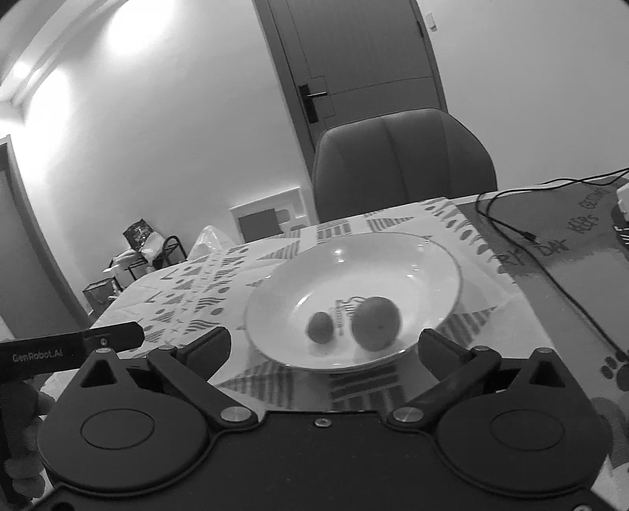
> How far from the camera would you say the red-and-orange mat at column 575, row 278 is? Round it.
22 centimeters
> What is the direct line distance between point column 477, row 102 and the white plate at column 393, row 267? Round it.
122 centimeters
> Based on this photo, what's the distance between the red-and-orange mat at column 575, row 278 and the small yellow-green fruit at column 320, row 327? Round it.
27 centimeters
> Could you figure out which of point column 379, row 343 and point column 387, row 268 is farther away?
point column 387, row 268
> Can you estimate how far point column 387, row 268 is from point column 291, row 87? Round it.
148 centimeters
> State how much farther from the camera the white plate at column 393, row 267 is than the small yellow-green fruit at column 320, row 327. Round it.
7 centimeters
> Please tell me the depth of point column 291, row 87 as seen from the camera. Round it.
142 centimeters
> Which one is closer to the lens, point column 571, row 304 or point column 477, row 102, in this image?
point column 571, row 304
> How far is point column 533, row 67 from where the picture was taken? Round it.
59 centimeters
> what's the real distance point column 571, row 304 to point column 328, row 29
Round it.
169 centimeters
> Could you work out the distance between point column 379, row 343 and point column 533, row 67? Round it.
98 centimeters
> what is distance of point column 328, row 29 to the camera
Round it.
125 centimeters
